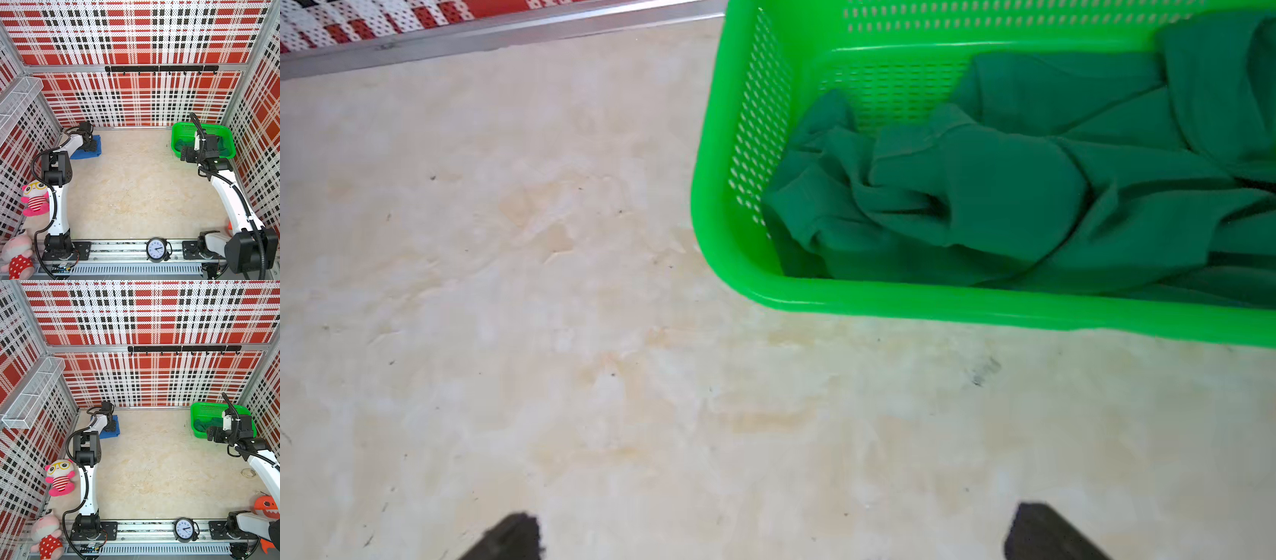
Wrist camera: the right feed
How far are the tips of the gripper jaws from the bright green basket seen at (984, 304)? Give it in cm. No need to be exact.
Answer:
17 cm
